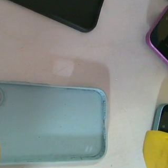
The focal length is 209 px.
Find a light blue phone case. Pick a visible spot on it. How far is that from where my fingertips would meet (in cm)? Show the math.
Where the fingertips would meet: at (71, 141), depth ≈ 9.4 cm
Light blue phone case: at (31, 123), depth ≈ 20.3 cm
Ahead = object depth - fingertip depth = 20.3 - 9.4 = 10.9 cm
Right of the fingertips ≈ -3.7 cm
Down from the fingertips ≈ 2.2 cm
Distance = sqrt(ahead^2 + right^2 + down^2) = sqrt(10.9^2 + (-3.7)^2 + 2.2^2) = 11.7 cm
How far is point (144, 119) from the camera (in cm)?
24.4
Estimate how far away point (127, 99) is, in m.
0.242
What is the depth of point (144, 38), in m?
0.268
